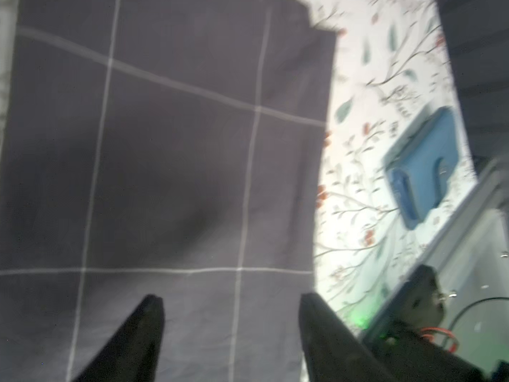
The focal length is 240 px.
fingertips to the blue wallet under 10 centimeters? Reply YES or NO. NO
